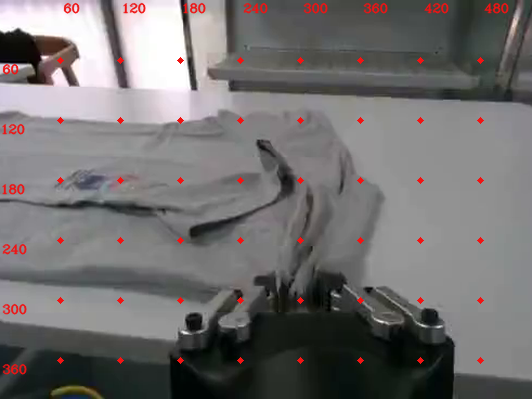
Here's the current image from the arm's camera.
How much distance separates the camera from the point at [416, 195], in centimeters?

36.6 centimetres

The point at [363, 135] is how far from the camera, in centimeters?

51.6 centimetres

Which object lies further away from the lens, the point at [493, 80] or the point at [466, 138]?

the point at [493, 80]

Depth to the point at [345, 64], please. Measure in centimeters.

129.1 centimetres

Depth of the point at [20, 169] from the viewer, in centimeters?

43.4 centimetres

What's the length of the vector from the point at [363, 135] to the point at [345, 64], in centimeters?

88.4 centimetres

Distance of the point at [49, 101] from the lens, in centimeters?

70.8 centimetres

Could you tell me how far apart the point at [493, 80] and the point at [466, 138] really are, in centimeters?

70.2 centimetres

